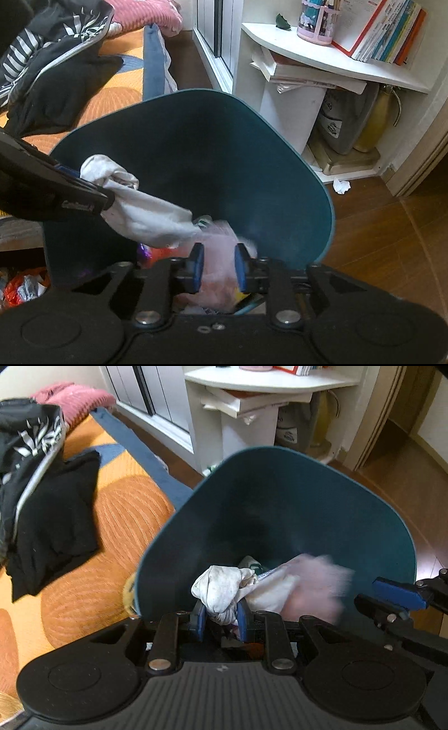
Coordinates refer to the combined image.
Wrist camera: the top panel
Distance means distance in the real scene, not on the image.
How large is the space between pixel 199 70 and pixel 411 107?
3.365ft

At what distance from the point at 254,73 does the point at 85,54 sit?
0.477m

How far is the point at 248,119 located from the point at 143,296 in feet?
0.728

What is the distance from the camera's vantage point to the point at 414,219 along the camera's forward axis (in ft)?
2.303

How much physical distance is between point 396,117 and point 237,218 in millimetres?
683

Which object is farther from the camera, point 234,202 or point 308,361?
point 234,202

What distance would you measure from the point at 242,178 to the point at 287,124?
1.413ft

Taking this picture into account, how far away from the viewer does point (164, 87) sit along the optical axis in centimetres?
40.0

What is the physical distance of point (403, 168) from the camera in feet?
2.272

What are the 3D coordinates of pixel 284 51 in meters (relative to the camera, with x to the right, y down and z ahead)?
(0.130, -0.281, 0.448)

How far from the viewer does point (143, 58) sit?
1.399 ft

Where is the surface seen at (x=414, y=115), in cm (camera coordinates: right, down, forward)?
(62.7, -22.9, 57.7)

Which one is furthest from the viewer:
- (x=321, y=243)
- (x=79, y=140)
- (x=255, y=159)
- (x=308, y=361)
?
(x=255, y=159)

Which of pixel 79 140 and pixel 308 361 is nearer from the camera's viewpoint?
pixel 308 361

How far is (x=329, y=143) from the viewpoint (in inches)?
29.43

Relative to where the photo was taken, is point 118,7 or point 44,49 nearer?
point 44,49

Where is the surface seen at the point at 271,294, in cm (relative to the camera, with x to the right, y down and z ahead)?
(1.5, 3.5, 6.8)

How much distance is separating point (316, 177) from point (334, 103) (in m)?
0.591

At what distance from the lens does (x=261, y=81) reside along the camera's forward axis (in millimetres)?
681

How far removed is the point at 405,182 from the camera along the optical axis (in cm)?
69.8

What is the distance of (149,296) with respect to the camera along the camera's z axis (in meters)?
0.065

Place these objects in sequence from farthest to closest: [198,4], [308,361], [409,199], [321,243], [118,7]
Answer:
[198,4], [409,199], [118,7], [321,243], [308,361]

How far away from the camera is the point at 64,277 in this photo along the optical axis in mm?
145
